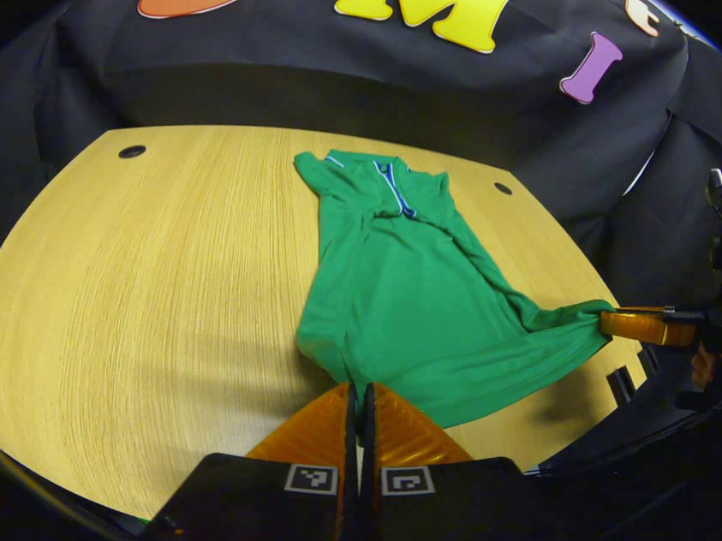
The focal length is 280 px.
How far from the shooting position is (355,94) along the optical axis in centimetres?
37.9

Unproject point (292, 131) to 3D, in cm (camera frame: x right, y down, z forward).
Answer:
(-12.0, -28.0, 41.6)

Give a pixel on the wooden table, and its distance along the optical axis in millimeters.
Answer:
(158, 296), 182 millimeters

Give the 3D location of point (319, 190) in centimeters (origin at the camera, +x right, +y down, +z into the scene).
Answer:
(-5.0, -11.1, 31.9)

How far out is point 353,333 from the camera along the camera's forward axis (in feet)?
0.694

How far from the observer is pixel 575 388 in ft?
0.801

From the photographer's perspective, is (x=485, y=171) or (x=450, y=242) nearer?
(x=450, y=242)

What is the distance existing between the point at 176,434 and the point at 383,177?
0.399 metres

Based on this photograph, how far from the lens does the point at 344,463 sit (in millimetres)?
67

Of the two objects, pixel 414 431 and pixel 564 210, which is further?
pixel 564 210

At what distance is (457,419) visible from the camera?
18.3cm

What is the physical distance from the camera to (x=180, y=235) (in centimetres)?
22.6

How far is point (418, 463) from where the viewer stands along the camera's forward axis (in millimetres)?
66

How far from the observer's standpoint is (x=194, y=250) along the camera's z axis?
221mm

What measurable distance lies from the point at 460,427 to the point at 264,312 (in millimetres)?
199

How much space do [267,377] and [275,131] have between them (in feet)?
1.428

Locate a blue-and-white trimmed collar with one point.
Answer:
(398,188)

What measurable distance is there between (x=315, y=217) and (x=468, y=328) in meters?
0.208

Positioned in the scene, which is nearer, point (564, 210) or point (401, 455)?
point (401, 455)

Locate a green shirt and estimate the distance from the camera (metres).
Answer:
(406, 306), 0.248 metres
